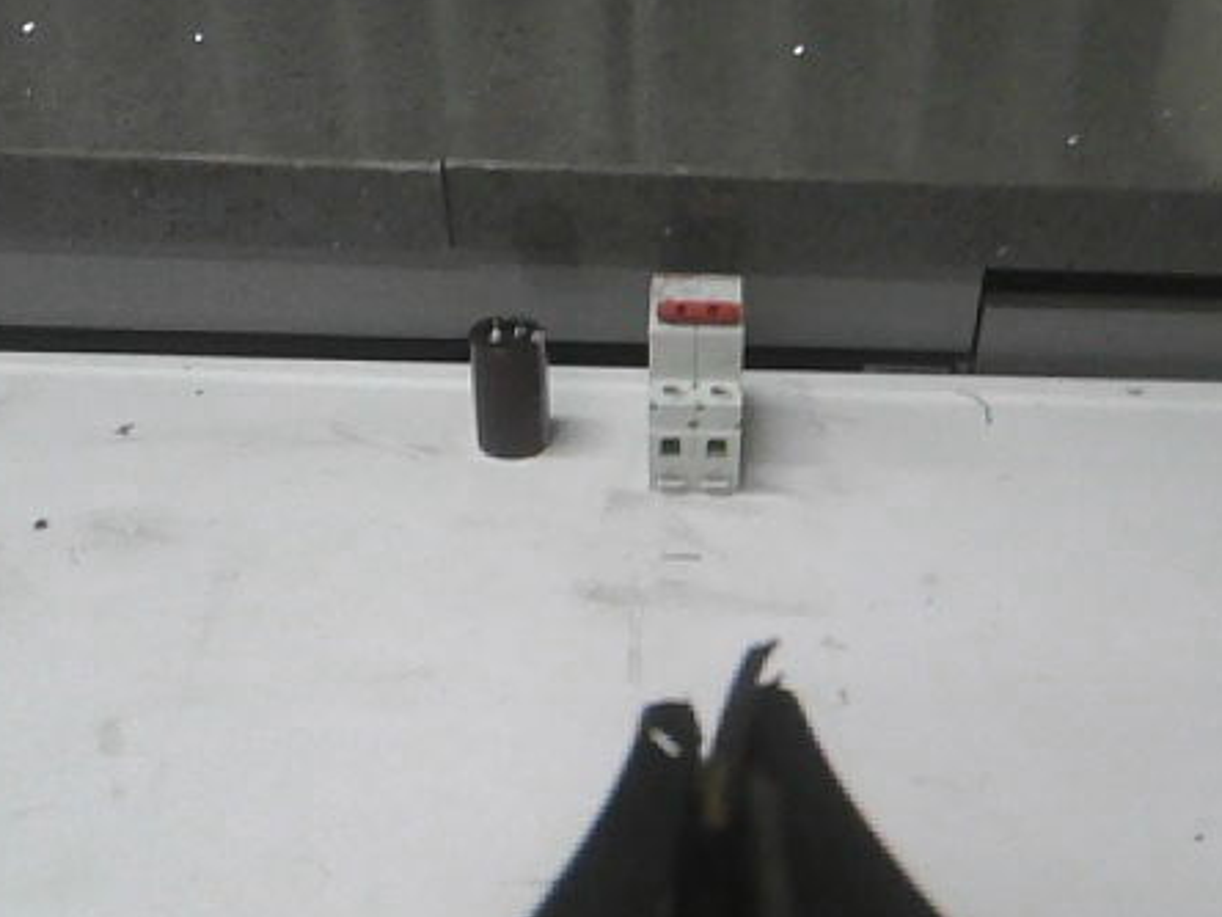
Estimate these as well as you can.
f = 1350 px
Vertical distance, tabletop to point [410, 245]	2.3 in
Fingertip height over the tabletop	8.4 in
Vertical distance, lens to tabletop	12.0 in
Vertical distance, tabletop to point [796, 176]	3.7 in
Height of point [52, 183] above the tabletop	3.2 in
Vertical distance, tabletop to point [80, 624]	0.0 in
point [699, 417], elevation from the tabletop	1.4 in
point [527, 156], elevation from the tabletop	3.7 in
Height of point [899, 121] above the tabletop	3.7 in
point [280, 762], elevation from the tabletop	0.0 in
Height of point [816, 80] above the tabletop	3.7 in
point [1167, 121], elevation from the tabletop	3.7 in
